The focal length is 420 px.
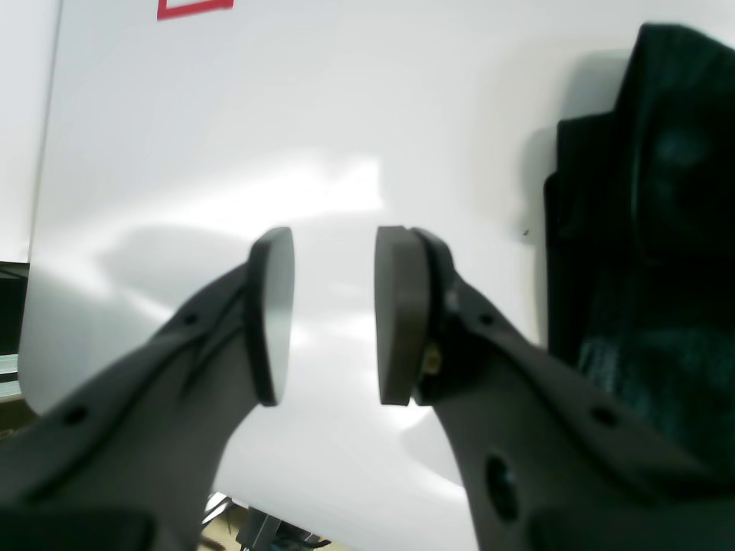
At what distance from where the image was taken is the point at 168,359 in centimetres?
7.0

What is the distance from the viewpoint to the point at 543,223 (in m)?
0.219

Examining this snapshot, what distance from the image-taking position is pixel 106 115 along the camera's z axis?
1.248ft

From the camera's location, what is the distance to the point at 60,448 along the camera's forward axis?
51mm

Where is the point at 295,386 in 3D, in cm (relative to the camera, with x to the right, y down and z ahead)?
(-4.9, 7.5, 27.9)

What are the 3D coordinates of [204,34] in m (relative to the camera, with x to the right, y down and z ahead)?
(-0.139, -0.205, 0.347)

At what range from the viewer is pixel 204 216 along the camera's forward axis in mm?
326

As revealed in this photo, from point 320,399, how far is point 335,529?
0.261 feet

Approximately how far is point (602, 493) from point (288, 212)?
263 millimetres

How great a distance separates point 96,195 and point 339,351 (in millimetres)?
286

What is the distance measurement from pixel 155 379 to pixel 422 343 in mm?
52

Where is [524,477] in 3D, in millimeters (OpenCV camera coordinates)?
(26, 33, 69)

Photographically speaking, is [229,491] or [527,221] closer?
[527,221]

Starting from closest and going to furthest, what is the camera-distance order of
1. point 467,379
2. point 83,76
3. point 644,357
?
point 467,379
point 644,357
point 83,76

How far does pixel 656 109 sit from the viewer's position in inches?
7.94

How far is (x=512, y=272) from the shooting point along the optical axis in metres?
0.223

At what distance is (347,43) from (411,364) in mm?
261

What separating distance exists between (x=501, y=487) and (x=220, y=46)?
0.375m

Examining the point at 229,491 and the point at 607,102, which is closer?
the point at 607,102

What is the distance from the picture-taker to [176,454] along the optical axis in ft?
0.224

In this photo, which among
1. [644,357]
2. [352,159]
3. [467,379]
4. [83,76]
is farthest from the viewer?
[83,76]

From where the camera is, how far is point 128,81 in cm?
37.6
